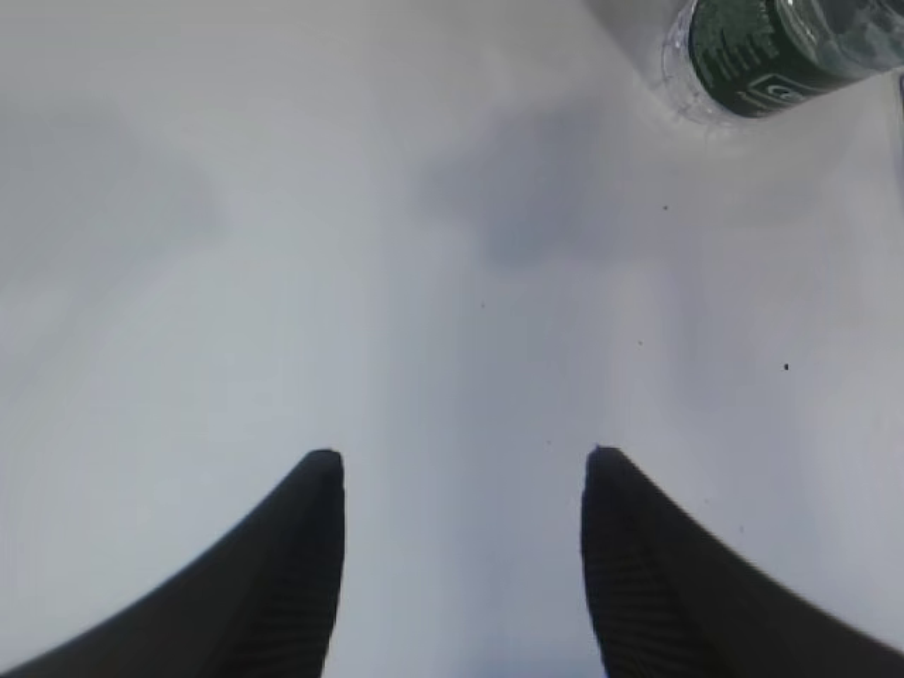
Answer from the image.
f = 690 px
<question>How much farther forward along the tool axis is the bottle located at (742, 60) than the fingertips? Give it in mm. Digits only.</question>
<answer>171</answer>
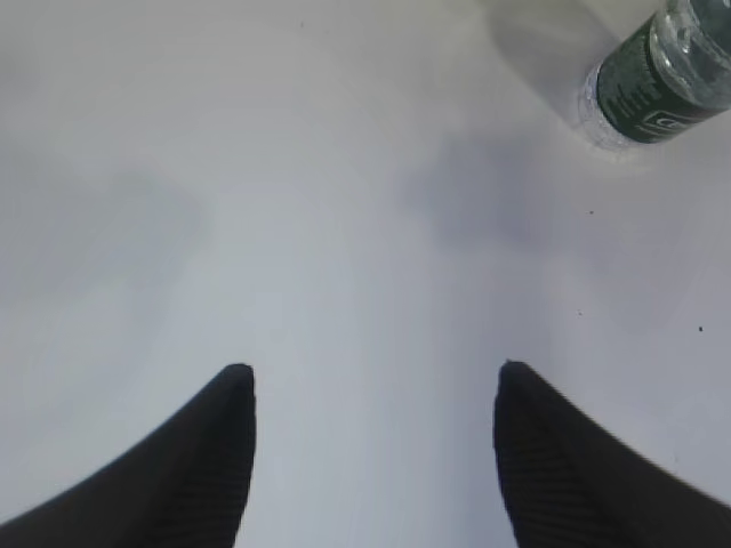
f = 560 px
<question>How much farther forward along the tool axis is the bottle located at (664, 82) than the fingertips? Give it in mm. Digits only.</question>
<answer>174</answer>
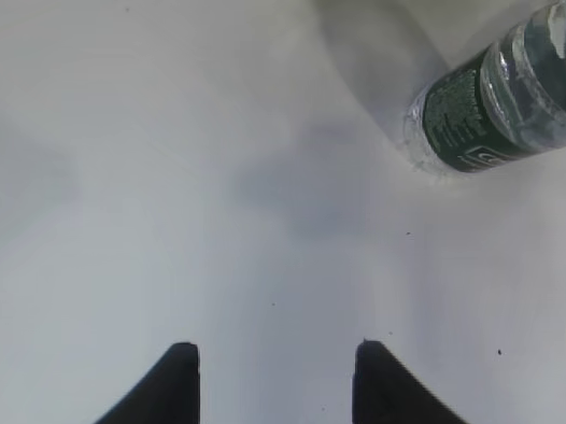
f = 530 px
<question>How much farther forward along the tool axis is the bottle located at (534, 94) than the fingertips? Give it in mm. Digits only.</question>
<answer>129</answer>
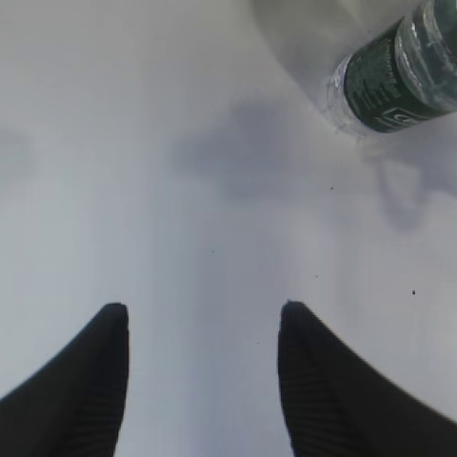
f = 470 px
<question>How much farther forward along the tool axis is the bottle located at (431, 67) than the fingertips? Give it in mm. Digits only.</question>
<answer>137</answer>
